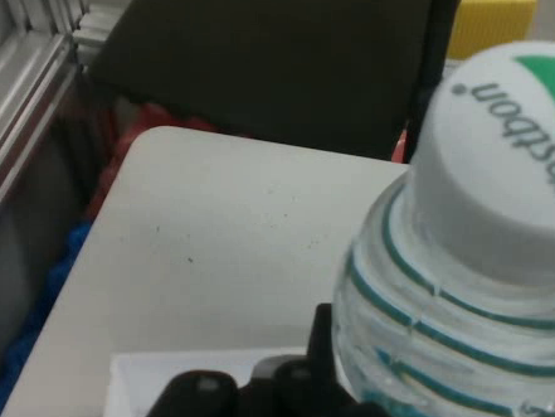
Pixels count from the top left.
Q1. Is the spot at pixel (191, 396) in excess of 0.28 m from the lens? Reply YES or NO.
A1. NO

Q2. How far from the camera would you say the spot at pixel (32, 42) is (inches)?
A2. It's roughly 31 in from the lens.

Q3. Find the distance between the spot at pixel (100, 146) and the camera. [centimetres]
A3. I'd say 92 cm.

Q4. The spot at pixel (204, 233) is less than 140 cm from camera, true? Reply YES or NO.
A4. YES

